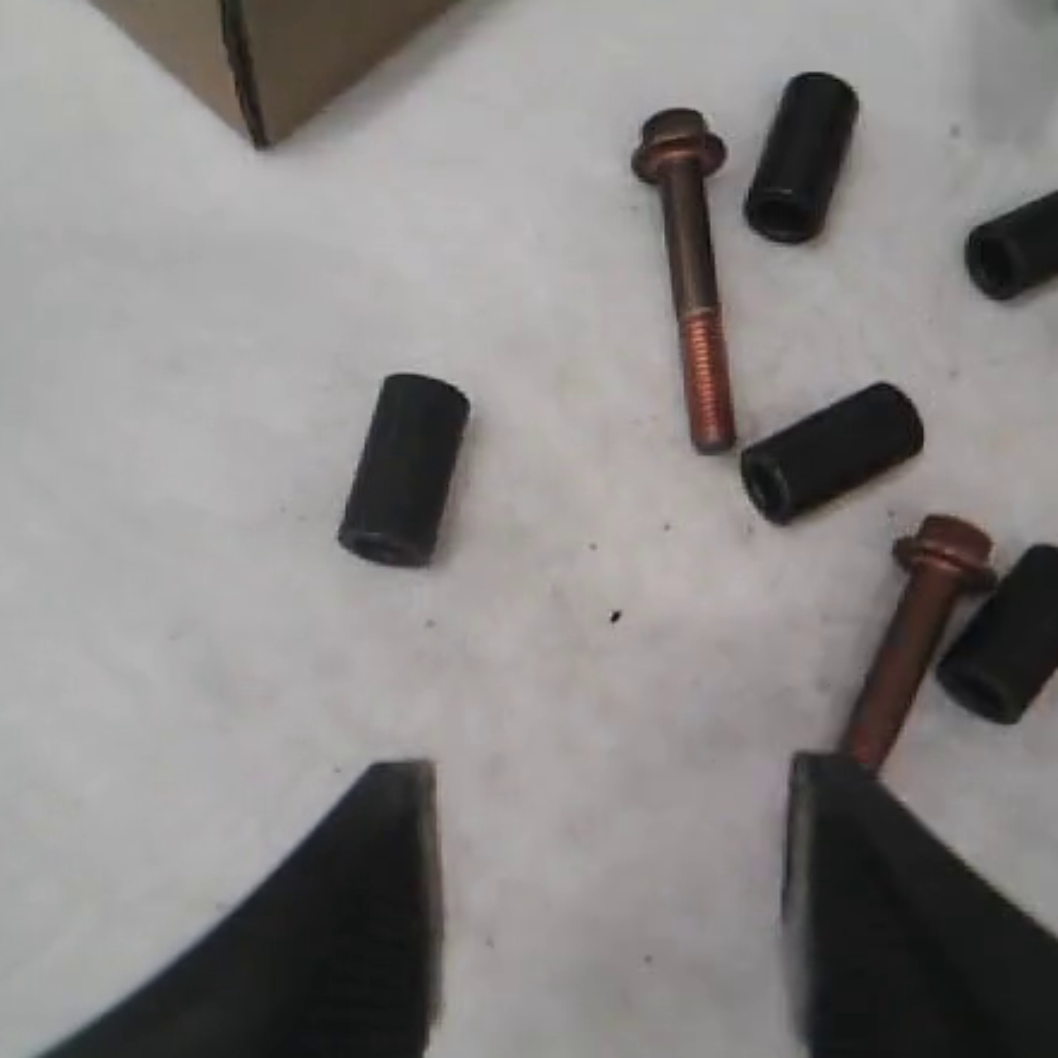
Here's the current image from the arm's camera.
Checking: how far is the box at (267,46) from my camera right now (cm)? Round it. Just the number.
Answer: 22
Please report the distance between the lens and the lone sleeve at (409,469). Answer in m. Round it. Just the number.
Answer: 0.21
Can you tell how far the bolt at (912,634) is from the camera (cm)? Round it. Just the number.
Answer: 22
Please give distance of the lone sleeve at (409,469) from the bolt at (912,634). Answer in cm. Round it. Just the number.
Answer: 10
